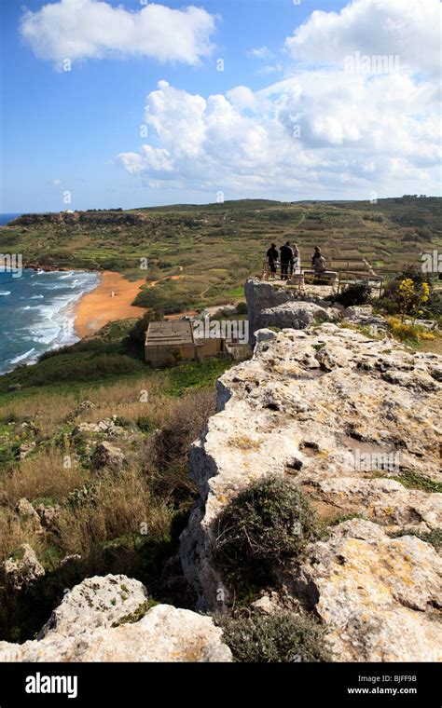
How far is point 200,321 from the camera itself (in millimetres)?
31922

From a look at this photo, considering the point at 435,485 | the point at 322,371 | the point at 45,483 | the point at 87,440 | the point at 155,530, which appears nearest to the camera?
the point at 435,485

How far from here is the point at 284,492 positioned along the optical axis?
4.36 meters

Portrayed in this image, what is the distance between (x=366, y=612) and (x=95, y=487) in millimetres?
6571

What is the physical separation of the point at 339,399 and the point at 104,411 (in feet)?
38.3

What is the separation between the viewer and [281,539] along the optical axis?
4.06m

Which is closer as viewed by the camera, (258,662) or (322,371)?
(258,662)

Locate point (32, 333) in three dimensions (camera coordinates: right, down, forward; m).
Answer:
(-20.10, -2.23, 45.06)

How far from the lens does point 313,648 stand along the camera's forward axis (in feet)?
10.1

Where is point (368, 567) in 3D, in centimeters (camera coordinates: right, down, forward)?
(139, 201, 398)

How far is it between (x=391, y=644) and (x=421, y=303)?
14.6 m

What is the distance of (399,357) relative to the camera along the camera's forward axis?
895 centimetres

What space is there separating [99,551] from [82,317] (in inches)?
1800

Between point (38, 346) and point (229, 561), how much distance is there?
1579 inches

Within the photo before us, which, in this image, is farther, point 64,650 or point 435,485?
point 435,485

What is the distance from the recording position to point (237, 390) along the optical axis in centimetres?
745

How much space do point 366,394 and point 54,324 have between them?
149 ft

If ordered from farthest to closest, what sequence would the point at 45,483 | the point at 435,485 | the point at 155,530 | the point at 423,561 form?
1. the point at 45,483
2. the point at 155,530
3. the point at 435,485
4. the point at 423,561

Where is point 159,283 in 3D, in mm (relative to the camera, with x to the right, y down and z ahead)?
(-8858, -10210, 61406)

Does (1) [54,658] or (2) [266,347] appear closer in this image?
(1) [54,658]

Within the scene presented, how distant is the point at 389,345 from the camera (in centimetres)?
983

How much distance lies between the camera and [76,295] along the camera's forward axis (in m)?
62.4

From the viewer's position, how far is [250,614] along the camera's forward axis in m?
3.65
